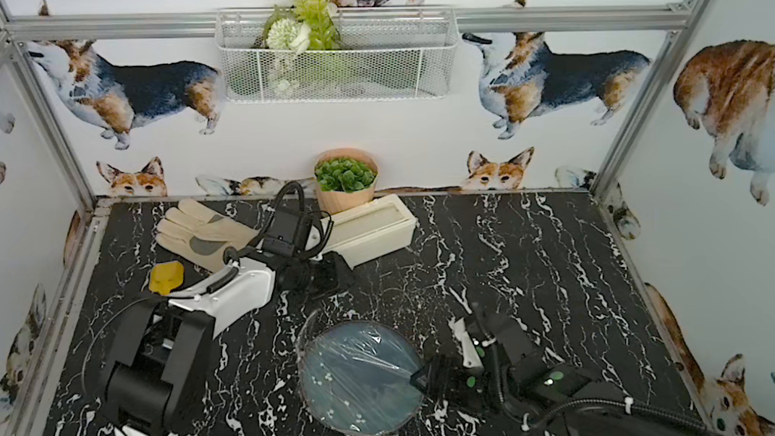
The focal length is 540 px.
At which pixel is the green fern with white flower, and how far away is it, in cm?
(305, 22), 83.6 cm
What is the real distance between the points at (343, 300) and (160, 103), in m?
0.537
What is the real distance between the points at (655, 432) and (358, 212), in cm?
68.1
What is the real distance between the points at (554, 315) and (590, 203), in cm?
35.7
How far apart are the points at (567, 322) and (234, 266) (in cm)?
66.9
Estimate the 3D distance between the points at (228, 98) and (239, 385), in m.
0.502
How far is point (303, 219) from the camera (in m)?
0.821
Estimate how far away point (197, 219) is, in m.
1.190
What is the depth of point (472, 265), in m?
1.123
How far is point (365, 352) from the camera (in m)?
0.971
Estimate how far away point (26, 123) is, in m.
1.041
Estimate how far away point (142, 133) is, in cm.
113.2
